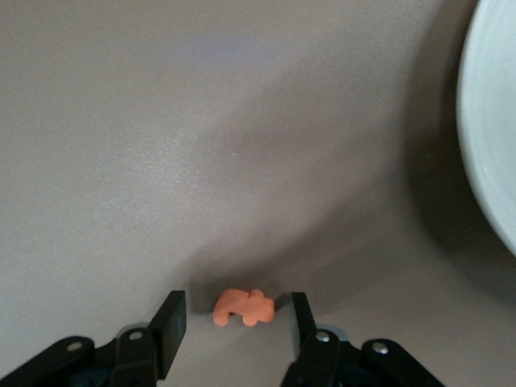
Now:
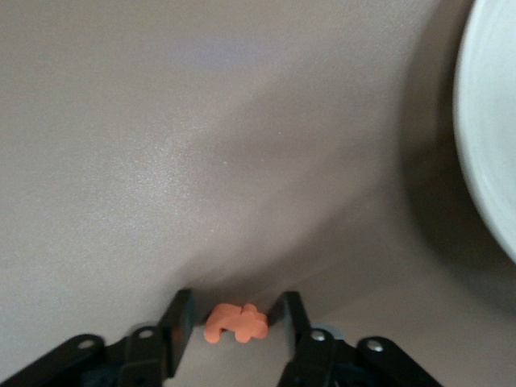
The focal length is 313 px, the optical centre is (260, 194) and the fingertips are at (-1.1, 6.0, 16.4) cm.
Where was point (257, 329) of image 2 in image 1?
[264, 313]
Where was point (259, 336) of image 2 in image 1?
[265, 320]
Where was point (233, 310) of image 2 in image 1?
[241, 296]
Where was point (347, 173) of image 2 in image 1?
[352, 165]
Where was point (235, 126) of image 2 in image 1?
[243, 118]
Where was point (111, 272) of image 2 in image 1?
[125, 258]
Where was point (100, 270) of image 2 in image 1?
[114, 256]
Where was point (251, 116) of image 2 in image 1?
[259, 109]
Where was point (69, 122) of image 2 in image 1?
[84, 114]
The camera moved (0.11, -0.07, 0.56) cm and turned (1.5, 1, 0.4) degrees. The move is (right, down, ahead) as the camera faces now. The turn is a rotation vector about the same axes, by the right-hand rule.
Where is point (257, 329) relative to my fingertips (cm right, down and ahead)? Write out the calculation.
Same point in image 1: (264, 313)
Lens distortion: small
Without the rotation = (264, 313) rotated by (-1.5, -1, -0.4) degrees = (259, 322)
Parallax in y = 322 - 329 = -7 px, too small to triangulate
Estimated depth ≈ 14.9 cm
Right of the camera = (x - centre x) * depth / focal length = (257 - 260) * 14.9 / 313 = -0.1 cm
Down from the camera = (y - centre y) * depth / focal length = (329 - 194) * 14.9 / 313 = 6.4 cm
Offset = (right, down, depth) - fingertips = (-0.1, 6.4, 14.9) - (-1.1, 6.0, 16.4) = (1.0, 0.4, -1.5) cm
Would closing now pinch that exact spot? yes
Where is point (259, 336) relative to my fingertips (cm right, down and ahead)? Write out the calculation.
Same point in image 1: (265, 320)
Lens distortion: small
Without the rotation = (265, 320) rotated by (-1.5, -1, -0.4) degrees = (260, 330)
Parallax in y = 330 - 336 = -6 px, too small to triangulate
Estimated depth ≈ 14.9 cm
Right of the camera = (x - centre x) * depth / focal length = (259 - 260) * 14.9 / 313 = 0.0 cm
Down from the camera = (y - centre y) * depth / focal length = (336 - 194) * 14.9 / 313 = 6.8 cm
Offset = (right, down, depth) - fingertips = (0.0, 6.8, 14.9) - (-1.1, 6.0, 16.4) = (1.1, 0.8, -1.5) cm
Would closing now pinch that exact spot? yes
